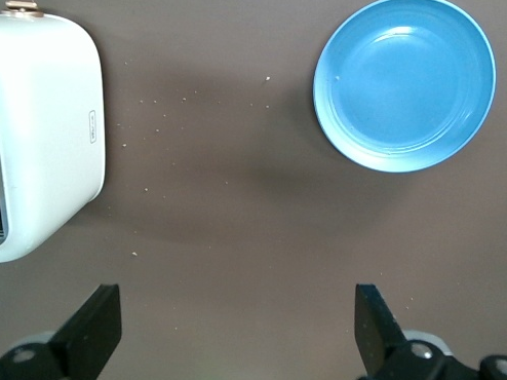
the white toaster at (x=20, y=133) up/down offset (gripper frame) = up: 2.1 inches
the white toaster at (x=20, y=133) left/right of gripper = left
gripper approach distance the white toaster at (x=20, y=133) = 6.8 inches
